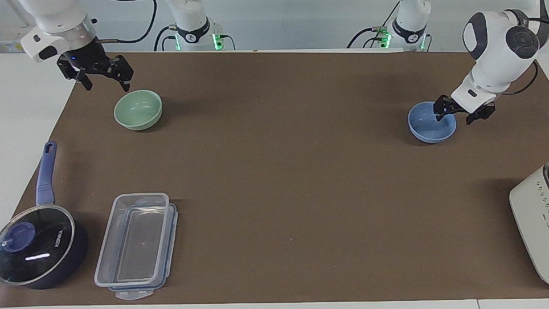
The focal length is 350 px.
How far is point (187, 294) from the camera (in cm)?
78.9
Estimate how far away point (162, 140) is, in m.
1.023
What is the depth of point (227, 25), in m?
1.918
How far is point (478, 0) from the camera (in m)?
1.847
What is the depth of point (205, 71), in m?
1.190
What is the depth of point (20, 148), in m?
0.997
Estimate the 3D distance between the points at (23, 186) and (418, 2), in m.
1.302
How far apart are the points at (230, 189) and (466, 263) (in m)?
0.616
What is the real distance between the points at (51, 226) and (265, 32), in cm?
139.2
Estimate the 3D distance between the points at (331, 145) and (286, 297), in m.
0.421
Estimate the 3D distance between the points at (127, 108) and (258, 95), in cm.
39.7
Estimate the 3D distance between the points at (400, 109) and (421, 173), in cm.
22.7
